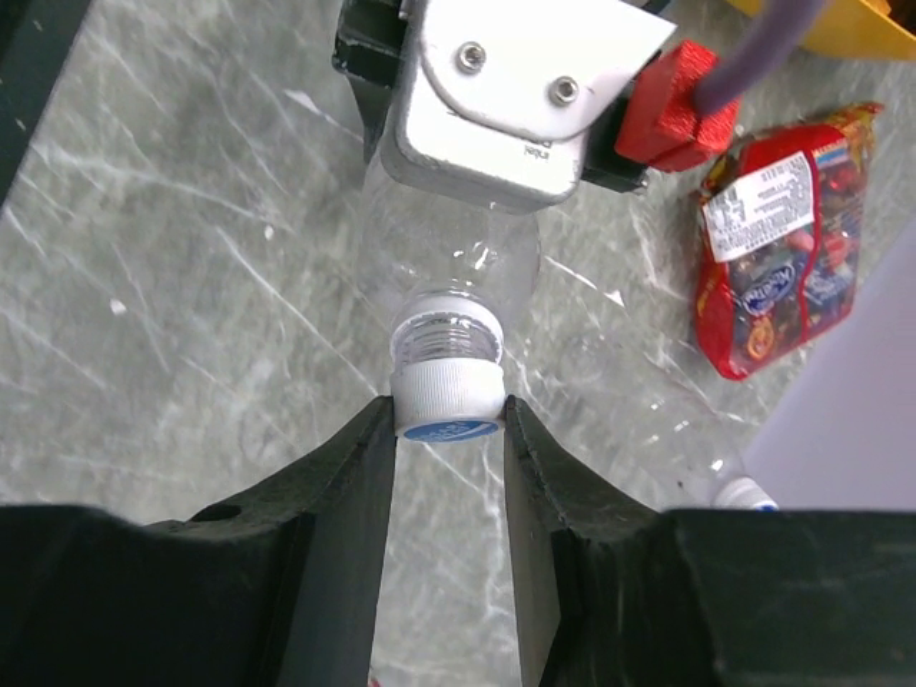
### Suppose a straight sweep across the picture passes the red snack packet located at (783, 196) and then the bottle located at (447, 265). Does it end on the right or left side?
left

### Suppose a calibration error shifted a marker from the cap located at (450, 400) to the red snack packet located at (783, 196). In which direction is the shift, left or right?
right

